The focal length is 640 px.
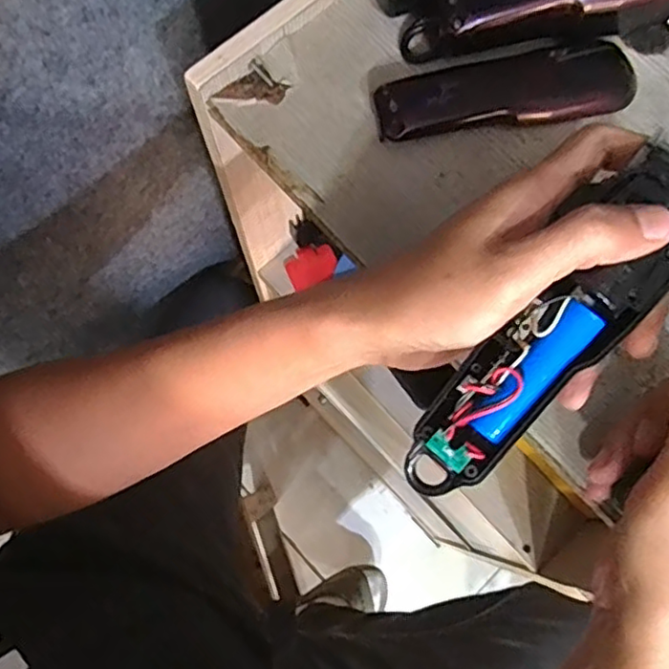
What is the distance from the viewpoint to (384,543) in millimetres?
1137

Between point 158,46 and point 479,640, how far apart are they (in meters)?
0.595

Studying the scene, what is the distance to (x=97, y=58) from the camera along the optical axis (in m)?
0.425

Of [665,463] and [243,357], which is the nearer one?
[665,463]

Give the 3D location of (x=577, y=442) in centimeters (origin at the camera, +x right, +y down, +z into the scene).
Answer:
(11.9, 5.3, 31.1)

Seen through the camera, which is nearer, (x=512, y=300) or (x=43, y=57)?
(x=512, y=300)

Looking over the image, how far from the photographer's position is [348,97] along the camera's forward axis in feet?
1.185

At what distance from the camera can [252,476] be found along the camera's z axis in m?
1.165

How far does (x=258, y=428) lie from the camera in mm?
1177

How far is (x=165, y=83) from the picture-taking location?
1.611 feet

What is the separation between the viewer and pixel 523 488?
574 millimetres

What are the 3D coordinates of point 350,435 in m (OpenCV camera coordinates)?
(0.029, 0.188, 1.192)

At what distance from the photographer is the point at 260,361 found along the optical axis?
30.6 centimetres

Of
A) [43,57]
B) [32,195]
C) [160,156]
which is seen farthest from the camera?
[160,156]

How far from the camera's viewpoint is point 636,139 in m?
0.276

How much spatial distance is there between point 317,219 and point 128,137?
0.801ft

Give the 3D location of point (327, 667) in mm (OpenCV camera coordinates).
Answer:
(-6, 301, 577)

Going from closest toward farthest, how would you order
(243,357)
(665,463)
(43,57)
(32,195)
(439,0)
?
(665,463) < (243,357) < (439,0) < (43,57) < (32,195)

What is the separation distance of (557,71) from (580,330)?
0.561 feet

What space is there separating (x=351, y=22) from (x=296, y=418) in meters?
0.886

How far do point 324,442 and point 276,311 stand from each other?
917 millimetres

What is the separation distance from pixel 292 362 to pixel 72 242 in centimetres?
34.3

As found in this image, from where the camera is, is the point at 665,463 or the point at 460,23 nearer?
the point at 665,463
